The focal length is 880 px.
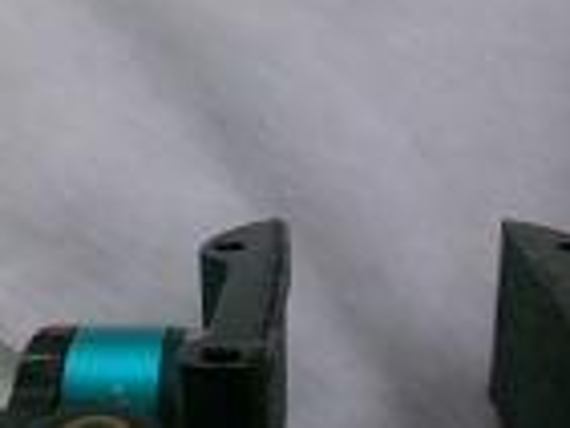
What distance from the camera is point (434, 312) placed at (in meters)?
0.130

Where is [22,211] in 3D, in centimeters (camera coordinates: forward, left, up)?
(14.2, 4.2, 0.0)

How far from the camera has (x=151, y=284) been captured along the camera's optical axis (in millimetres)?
134

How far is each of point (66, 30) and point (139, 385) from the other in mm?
100

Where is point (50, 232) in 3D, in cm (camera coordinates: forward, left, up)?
(14.0, 3.7, -0.3)

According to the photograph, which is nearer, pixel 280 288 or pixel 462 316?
pixel 280 288

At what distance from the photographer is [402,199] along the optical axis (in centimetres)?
14.1

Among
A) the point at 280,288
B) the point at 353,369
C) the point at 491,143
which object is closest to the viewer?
the point at 280,288

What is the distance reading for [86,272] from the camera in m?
0.136

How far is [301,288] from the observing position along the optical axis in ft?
0.439

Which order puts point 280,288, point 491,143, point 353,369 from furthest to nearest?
point 491,143, point 353,369, point 280,288

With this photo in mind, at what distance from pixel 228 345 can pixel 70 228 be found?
71 mm

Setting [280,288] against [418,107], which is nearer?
[280,288]

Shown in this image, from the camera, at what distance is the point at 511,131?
0.477 feet

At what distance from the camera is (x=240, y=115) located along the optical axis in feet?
0.493

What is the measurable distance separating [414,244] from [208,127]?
0.040 m

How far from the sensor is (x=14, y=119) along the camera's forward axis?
153mm

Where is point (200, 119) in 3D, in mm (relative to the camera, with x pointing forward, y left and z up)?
(150, 14, 16)

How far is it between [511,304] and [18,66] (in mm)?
103

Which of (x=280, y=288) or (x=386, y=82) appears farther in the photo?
(x=386, y=82)

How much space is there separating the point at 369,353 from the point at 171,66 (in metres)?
0.064

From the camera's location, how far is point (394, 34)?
0.159m

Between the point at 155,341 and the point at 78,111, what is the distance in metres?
0.078
